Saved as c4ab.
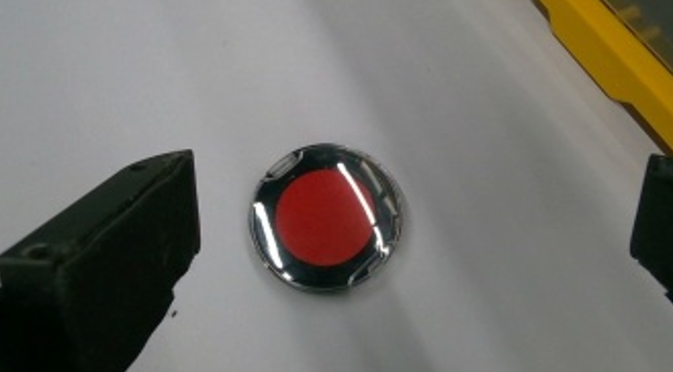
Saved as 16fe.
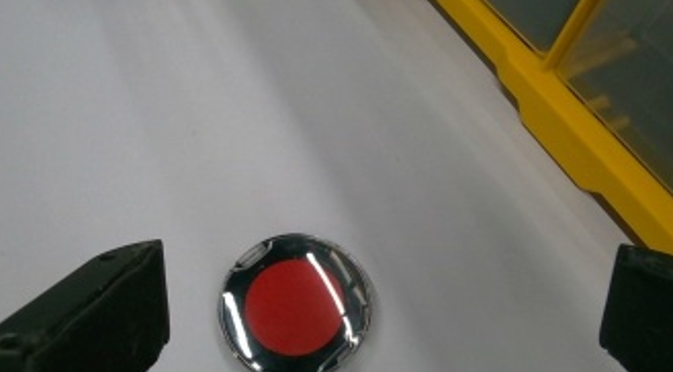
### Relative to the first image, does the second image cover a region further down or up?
up

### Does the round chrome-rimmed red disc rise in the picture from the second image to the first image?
yes

